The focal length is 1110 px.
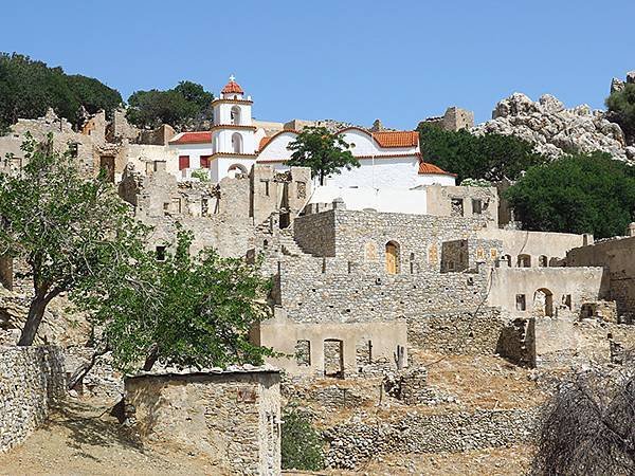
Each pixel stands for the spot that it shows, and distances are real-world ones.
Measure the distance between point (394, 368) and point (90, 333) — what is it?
352 inches

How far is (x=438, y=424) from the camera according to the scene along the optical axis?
30.2 metres

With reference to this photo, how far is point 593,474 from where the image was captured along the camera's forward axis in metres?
21.0

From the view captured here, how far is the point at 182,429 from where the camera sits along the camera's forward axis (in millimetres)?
22156

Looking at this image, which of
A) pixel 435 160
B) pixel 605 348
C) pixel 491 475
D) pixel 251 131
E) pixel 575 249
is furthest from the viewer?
pixel 435 160

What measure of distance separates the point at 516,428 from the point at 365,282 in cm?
785

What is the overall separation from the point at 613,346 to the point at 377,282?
7997 millimetres

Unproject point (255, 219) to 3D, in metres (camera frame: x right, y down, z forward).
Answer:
(-2.63, -0.79, 47.09)

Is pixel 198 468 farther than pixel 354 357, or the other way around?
pixel 354 357

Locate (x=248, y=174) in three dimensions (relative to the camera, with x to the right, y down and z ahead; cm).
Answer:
(-341, -315, 5459)

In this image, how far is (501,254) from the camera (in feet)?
142

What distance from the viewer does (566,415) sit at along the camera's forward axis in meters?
22.1

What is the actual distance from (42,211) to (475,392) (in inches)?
583

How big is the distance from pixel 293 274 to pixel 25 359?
52.2 feet

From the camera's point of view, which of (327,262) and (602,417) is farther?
(327,262)

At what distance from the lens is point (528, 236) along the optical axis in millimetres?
48344

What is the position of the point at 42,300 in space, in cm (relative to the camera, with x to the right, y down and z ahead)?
(-575, 132, 2325)

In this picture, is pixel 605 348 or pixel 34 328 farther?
pixel 605 348

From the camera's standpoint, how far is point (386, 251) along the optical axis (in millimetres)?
42531

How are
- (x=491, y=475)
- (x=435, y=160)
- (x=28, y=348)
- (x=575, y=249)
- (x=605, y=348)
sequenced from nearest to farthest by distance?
(x=28, y=348) < (x=491, y=475) < (x=605, y=348) < (x=575, y=249) < (x=435, y=160)

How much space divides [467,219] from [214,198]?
35.7ft

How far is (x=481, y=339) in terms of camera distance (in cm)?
3672

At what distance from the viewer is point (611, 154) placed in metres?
76.5
